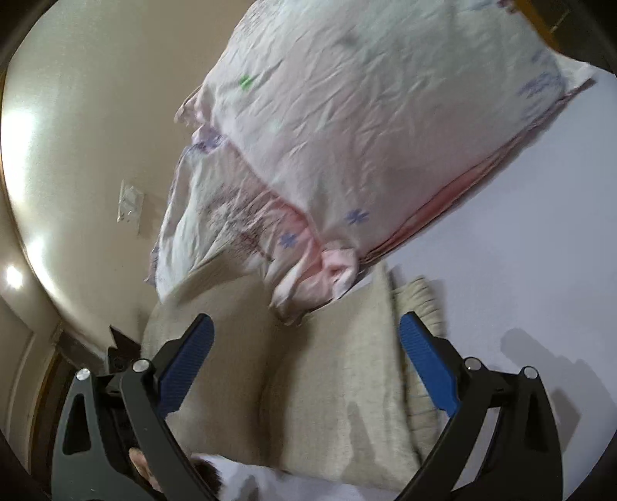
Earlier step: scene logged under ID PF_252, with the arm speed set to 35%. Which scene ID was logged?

PF_252

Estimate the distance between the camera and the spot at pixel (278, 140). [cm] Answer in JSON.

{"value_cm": 23.8}

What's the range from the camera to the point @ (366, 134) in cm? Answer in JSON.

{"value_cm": 19.7}

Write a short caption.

A robot gripper reaches for fabric items on a white surface.

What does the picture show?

A black gripper with blue pads is at a beige cloth item on a white surface, with a white patterned fabric item behind it.

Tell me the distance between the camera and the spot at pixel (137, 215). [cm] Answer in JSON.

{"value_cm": 53.5}

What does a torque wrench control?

How tightly a fastener is turned

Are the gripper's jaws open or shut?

The gripper's jaws are apart, with beige cloth between them.

